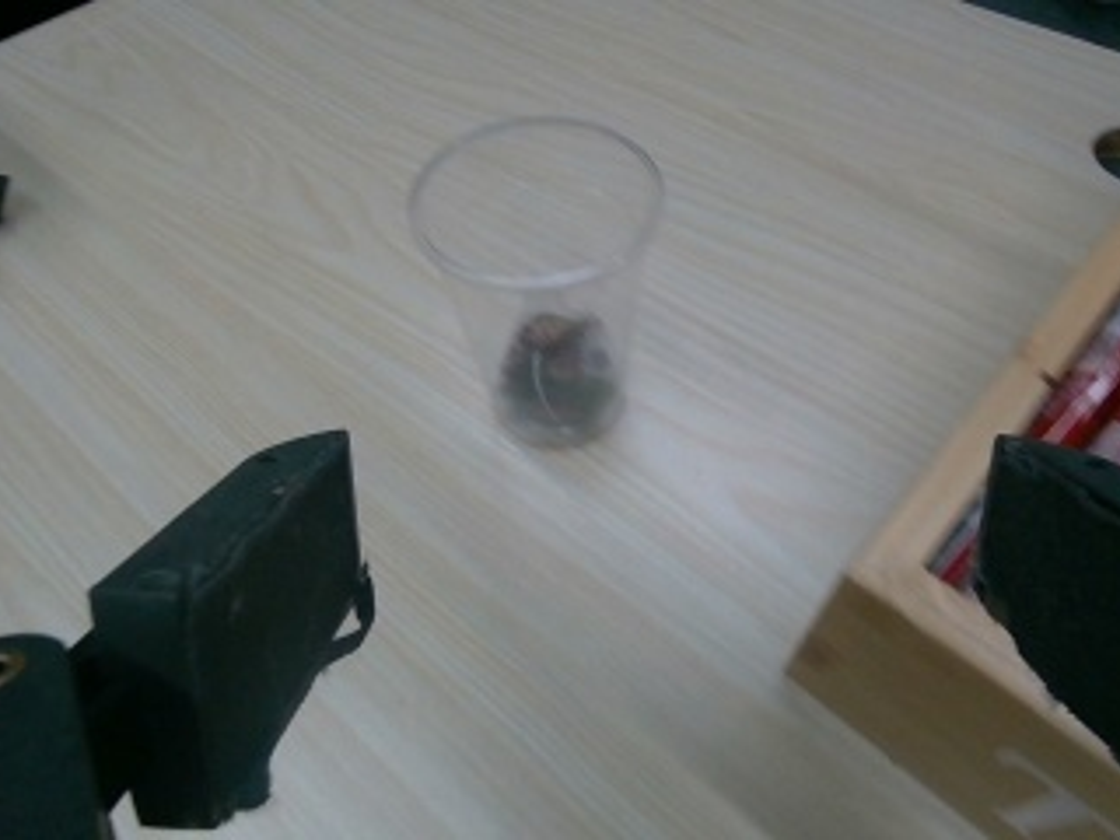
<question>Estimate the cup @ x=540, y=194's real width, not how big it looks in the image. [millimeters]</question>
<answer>Roughly 57mm</answer>
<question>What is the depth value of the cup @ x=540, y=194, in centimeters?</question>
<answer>Roughly 24.0cm</answer>
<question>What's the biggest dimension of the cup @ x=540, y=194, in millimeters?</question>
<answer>Roughly 96mm</answer>
